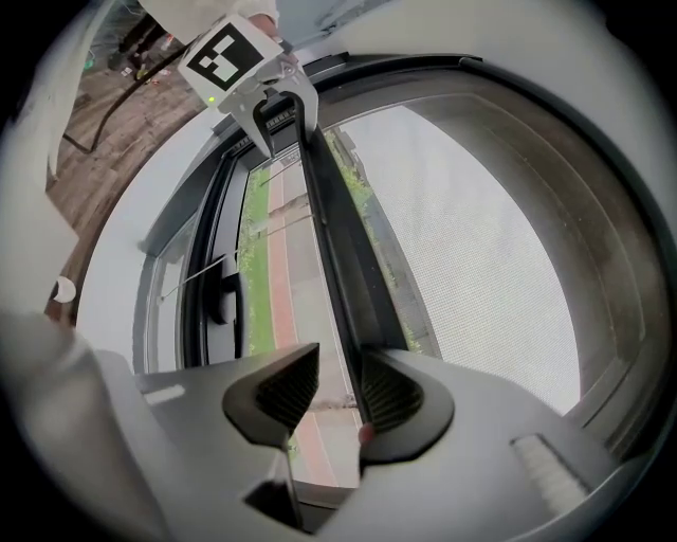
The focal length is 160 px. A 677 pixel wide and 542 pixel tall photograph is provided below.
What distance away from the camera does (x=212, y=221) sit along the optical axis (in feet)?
0.86

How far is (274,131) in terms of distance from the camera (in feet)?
1.08

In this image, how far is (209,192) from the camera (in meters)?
0.29

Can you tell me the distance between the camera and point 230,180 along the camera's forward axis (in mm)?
325

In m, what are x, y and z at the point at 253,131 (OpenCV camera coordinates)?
(-0.118, -0.181, 0.164)

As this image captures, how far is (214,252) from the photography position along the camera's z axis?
248 mm

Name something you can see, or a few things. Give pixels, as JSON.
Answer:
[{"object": "bar", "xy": [339, 245]}]

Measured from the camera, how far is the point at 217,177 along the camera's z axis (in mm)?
311

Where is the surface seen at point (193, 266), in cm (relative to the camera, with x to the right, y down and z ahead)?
(-25.1, 0.3, 21.6)

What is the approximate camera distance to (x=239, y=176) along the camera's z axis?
35.9 cm

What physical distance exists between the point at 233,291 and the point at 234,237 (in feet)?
0.44

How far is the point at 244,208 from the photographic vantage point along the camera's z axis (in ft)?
1.16
